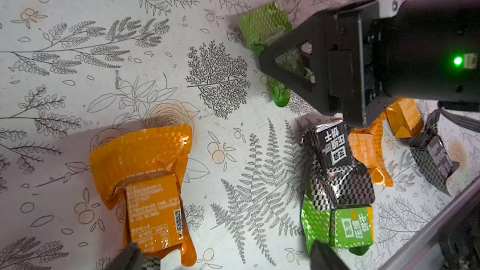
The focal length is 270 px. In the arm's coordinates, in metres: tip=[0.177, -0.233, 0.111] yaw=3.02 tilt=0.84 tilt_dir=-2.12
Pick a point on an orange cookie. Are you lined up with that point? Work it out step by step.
Orange cookie: pixel (145, 180)
Going straight down, the gripper lands at: (175, 222)
Offset right in the picture ≈ -0.020 m
Offset up in the picture ≈ 0.024 m
Picture right, in the arm's axes = (cos(yaw), sin(yaw)) = (cos(3.02), sin(3.02)) = (-0.993, 0.121)
Picture up, in the arm's axes = (-sin(yaw), cos(yaw)) = (-0.121, -0.993)
Move = offset right × picture right + offset up × picture up = -0.020 × (-0.993, 0.121) + 0.024 × (-0.121, -0.993) = (0.017, -0.026) m
New position = tip + move = (0.177, -0.233) + (0.017, -0.026) = (0.194, -0.259) m
Distance to move = √(0.017² + (-0.026)²) = 0.031 m
Lined up (within 0.02 m)? 0.031 ≥ 0.02, so no
